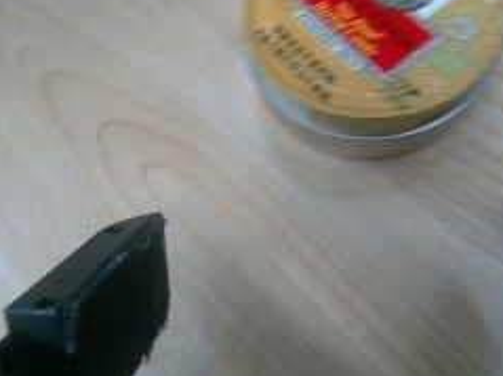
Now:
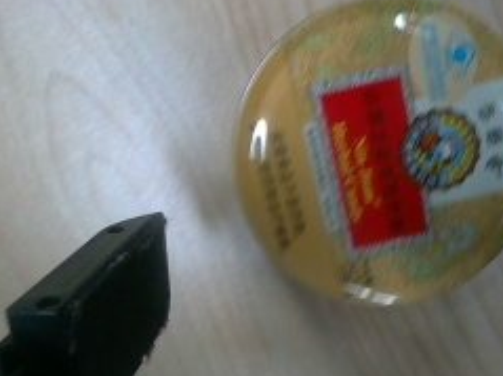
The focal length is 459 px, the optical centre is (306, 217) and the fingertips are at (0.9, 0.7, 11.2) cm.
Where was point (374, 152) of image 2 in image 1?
[356, 7]
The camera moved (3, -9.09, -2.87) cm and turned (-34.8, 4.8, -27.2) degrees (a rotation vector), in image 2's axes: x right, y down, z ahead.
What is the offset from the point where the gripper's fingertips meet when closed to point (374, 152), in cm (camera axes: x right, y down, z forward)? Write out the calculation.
Same point in image 1: (356, 7)
Lens distortion: small
Without the rotation = (356, 7) rotated by (34.8, -4.8, 27.2) degrees = (585, -432)
Parallax in y = -432 - 152 = -584 px
Pixels from centre = -432 - 217 = -649 px
Depth = (focal length × move down - pixels from centre × move ahead) / parallax = (459 × (-9.09) - (-649) × (-2.87)) / (-584) = (-4172.31 - 1862.63) / (-584) = -6034.94 / (-584) = 10.3 cm
Right of the camera = (x - centre x) × depth / focal length = (374 - 306) × 10.3 / 459 = 1.5 cm
Down from the camera = (y - centre y) × depth / focal length = (152 - 217) × 10.3 / 459 = -1.5 cm
From the fingertips = (right, down, depth) - fingertips = (1.5, -1.5, 10.3) - (0.9, 0.7, 11.2) = (0.6, -2.2, -0.9) cm
Is that point where the fingertips would close? no
